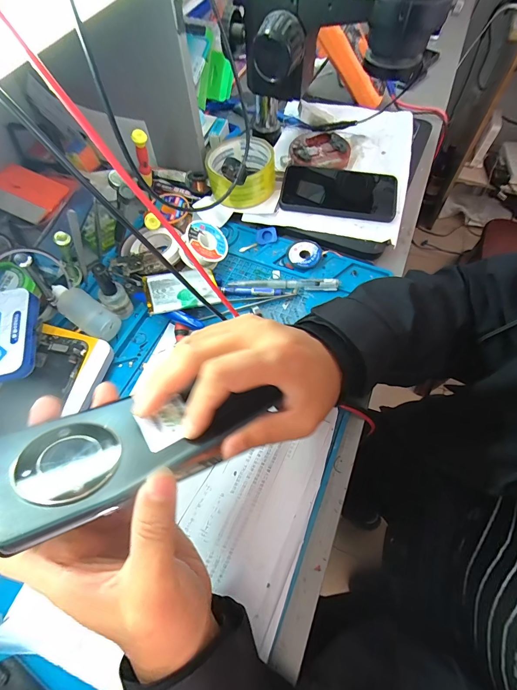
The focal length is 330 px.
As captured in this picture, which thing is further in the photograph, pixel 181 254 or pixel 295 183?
pixel 295 183

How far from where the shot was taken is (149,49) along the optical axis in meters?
0.359

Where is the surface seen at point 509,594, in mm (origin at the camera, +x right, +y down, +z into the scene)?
(183, 182, 238)

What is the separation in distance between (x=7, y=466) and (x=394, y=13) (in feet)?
1.630

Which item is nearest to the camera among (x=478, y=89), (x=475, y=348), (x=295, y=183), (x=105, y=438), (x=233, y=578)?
(x=105, y=438)

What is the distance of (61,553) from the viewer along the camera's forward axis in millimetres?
169

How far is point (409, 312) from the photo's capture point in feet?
0.952

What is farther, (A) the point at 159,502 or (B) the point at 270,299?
(B) the point at 270,299

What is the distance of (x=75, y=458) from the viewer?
185 millimetres

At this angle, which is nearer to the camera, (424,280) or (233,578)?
(233,578)

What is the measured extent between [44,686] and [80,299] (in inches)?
12.80

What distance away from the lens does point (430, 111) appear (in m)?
0.572

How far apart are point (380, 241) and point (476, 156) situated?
1.370 metres

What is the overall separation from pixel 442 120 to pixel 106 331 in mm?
649

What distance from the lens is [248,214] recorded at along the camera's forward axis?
438mm

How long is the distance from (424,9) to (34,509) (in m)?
0.515

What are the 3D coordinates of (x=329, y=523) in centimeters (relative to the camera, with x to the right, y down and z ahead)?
(6.2, 15.7, 28.8)

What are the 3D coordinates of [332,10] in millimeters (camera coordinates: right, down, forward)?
(77, -349, 341)

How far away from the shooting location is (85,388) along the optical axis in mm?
331

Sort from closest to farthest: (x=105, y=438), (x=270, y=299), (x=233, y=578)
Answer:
(x=105, y=438) → (x=233, y=578) → (x=270, y=299)

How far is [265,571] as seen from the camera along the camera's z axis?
10.66 inches

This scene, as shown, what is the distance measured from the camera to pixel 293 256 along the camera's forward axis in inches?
16.75

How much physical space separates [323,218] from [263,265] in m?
0.102
